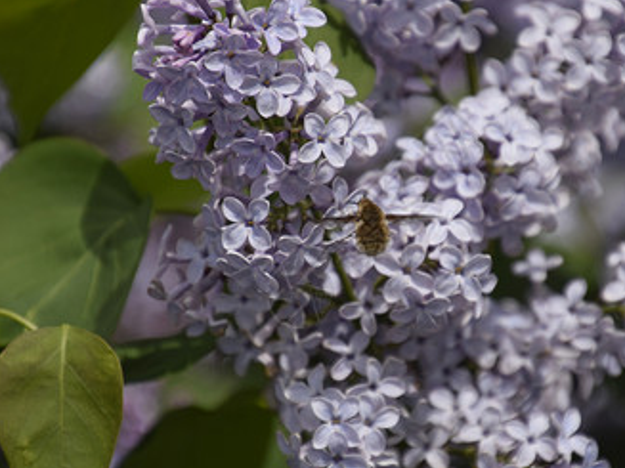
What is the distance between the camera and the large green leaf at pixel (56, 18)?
Roughly 406 millimeters from the viewpoint.
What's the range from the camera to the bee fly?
I'd estimate 353 millimeters.
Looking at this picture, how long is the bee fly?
Roughly 23 millimeters.
